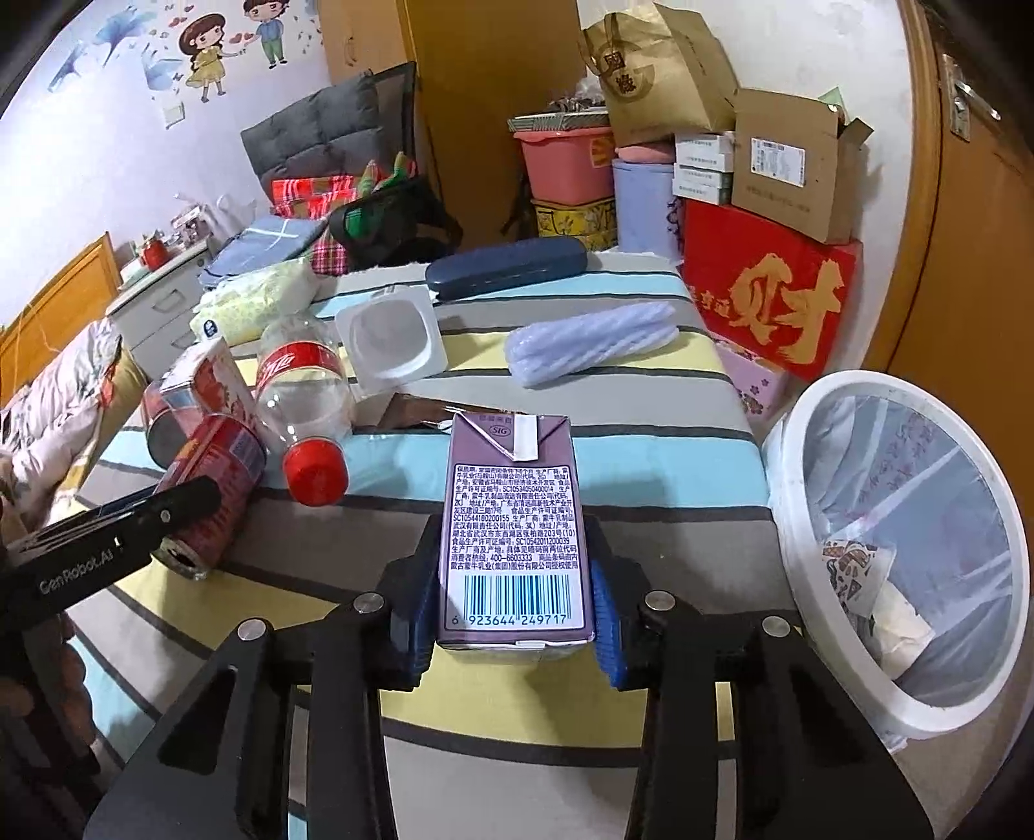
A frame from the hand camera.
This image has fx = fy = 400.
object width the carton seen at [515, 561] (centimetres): 3
